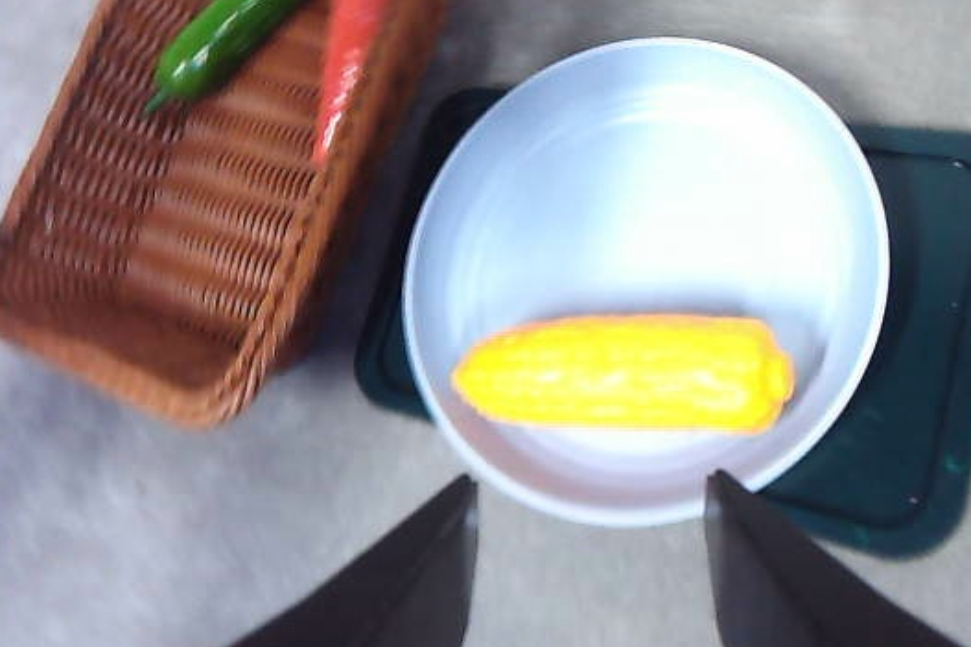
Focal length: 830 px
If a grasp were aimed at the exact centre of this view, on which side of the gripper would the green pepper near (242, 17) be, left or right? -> left
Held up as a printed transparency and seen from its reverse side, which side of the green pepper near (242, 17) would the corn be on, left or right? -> left
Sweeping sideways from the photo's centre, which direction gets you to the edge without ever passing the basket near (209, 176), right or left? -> right
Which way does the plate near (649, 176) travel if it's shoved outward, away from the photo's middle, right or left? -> right
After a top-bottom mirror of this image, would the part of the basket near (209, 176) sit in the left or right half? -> left
